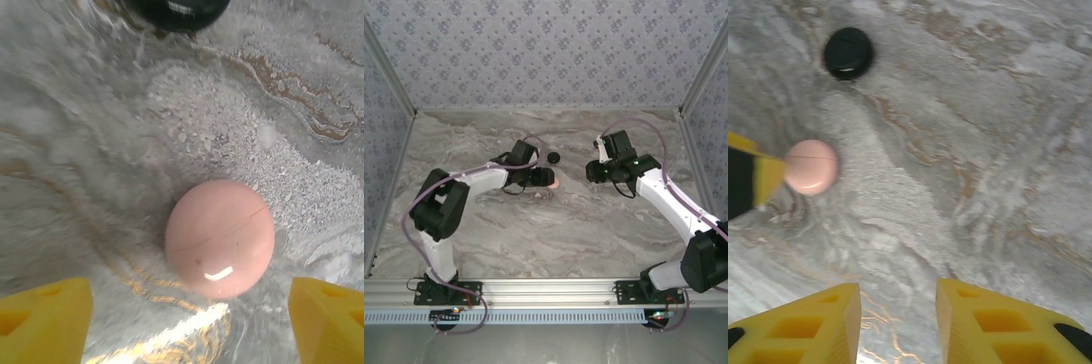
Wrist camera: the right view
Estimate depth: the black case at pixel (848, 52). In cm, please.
26.5 centimeters
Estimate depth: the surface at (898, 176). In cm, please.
26.0 centimeters
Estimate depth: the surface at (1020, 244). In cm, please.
23.6 centimeters
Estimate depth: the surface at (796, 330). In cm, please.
7.1 centimeters
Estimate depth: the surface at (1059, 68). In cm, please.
25.1 centimeters
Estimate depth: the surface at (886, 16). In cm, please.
28.5 centimeters
